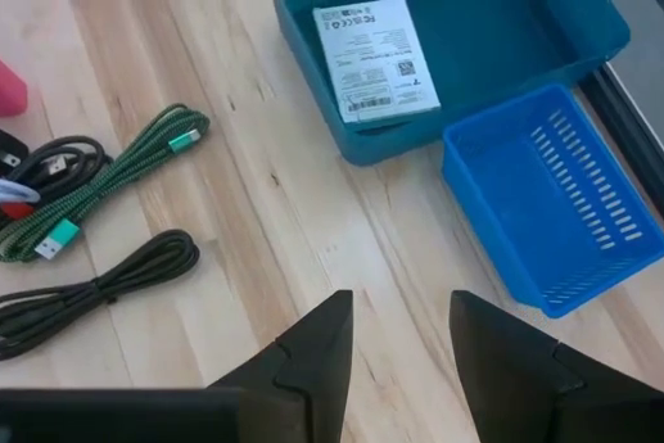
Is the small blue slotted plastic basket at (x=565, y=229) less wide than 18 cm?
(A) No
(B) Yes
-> B
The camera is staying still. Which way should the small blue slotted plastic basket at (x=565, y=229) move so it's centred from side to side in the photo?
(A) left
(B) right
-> A
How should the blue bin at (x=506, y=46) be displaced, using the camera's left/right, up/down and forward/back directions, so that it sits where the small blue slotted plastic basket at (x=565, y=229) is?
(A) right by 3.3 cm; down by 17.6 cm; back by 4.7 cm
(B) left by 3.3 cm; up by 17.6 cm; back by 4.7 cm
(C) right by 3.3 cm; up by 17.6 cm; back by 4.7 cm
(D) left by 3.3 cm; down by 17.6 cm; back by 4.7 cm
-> A
